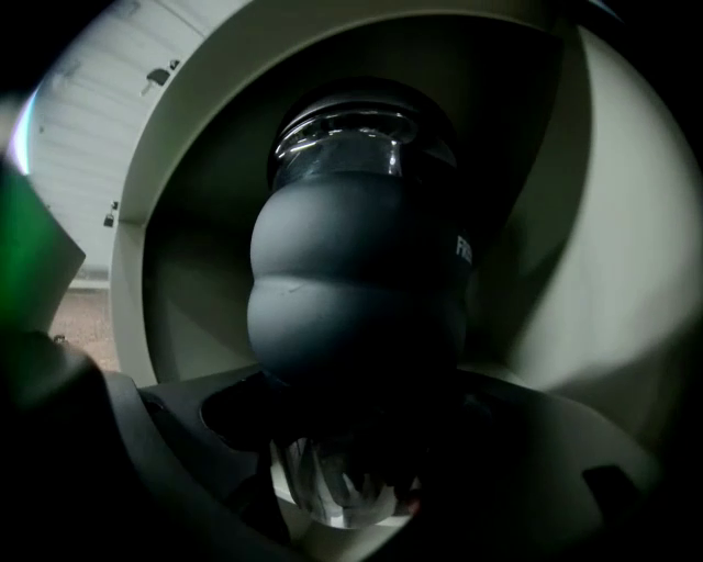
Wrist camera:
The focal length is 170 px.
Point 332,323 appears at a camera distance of 3 in.
